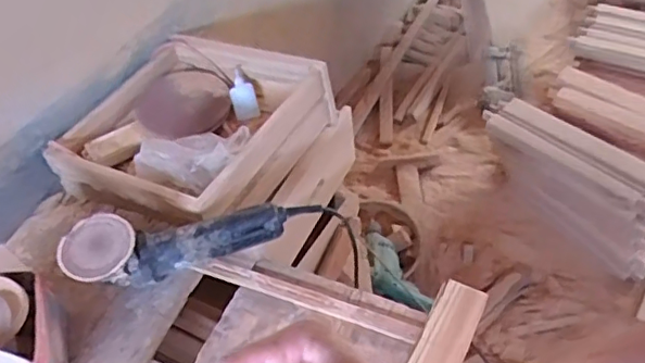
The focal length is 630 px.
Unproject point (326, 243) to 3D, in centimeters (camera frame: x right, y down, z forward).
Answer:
(0.7, 11.7, 118.5)

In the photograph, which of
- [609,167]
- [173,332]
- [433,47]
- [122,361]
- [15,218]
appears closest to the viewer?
[122,361]

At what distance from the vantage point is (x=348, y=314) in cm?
82.5

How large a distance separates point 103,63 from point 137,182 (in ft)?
0.981

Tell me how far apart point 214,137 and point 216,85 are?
196 mm

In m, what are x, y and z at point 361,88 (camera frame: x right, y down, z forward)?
(0.117, -0.283, 1.922)

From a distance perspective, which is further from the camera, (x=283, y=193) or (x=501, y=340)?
(x=501, y=340)

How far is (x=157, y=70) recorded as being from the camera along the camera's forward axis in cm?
118.9

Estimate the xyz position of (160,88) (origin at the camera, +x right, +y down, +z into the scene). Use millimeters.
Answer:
(-310, -177, 1203)

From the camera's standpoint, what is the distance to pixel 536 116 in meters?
1.527

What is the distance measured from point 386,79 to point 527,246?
66.7 cm

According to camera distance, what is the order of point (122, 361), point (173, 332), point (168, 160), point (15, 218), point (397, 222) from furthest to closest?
point (397, 222)
point (173, 332)
point (15, 218)
point (168, 160)
point (122, 361)

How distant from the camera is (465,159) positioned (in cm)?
183.6

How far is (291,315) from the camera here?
0.834 meters

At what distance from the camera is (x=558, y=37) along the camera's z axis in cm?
204.0

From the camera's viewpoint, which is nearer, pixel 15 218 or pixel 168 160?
pixel 168 160

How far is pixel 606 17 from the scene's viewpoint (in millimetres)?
1774

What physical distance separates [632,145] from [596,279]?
1.093 ft

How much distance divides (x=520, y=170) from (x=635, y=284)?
1.236ft

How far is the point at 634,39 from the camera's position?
1716 millimetres

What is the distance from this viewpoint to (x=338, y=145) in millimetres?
1182

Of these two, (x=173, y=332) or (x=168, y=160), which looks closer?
(x=168, y=160)

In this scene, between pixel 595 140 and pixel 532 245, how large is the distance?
312 mm
